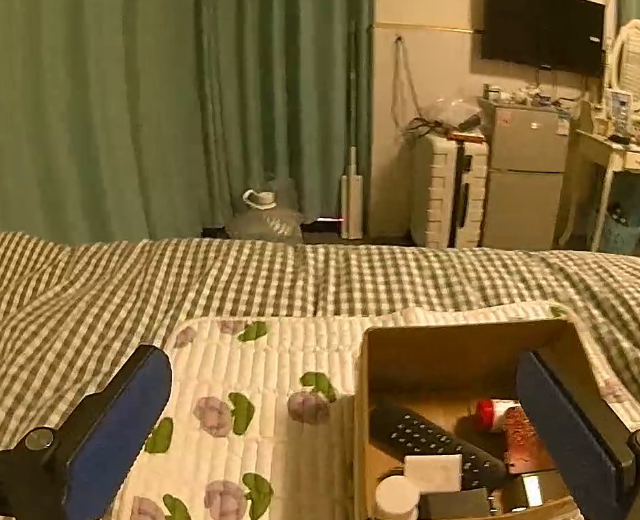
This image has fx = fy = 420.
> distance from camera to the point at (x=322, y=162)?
227 centimetres
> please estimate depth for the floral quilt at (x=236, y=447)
38 centimetres
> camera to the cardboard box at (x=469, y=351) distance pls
40 centimetres
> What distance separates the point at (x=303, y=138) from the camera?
218 centimetres
